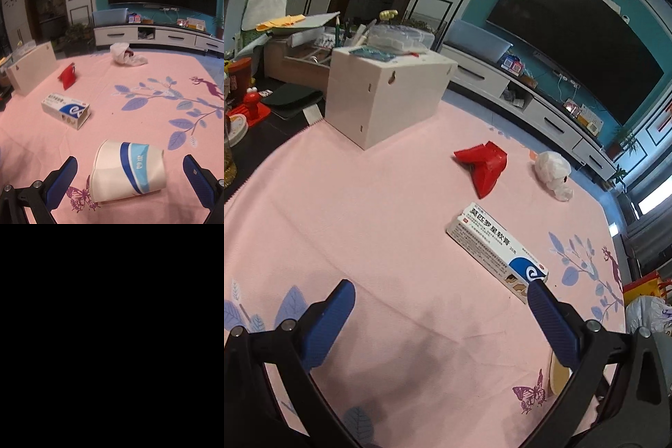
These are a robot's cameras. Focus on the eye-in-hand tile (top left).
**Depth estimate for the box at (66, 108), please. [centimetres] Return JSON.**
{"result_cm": 24.5}

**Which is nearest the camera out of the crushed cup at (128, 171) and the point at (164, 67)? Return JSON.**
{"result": "crushed cup at (128, 171)"}

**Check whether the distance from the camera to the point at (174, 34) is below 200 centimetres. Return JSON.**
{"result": true}

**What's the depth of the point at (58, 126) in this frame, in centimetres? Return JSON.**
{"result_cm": 24.6}

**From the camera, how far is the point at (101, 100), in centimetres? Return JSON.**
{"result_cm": 27.9}

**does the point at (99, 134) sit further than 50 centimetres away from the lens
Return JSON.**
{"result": false}

